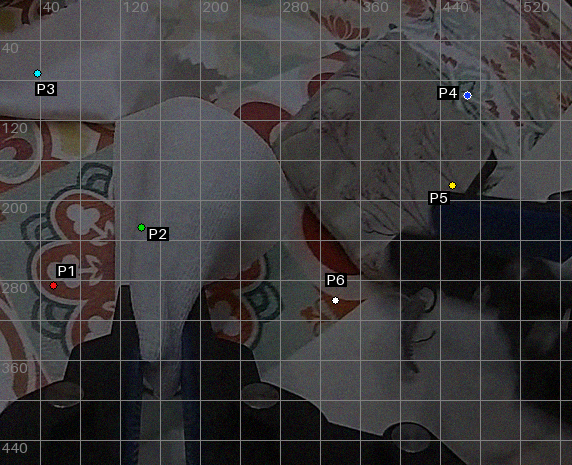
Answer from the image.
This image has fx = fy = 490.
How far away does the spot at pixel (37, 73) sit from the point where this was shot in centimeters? 16.2 cm
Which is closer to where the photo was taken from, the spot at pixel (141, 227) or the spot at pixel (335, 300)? the spot at pixel (141, 227)
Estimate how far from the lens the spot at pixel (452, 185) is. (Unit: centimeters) 19.7 cm
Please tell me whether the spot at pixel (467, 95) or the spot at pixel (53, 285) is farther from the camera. the spot at pixel (467, 95)
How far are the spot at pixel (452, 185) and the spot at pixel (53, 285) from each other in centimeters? 15.7 cm
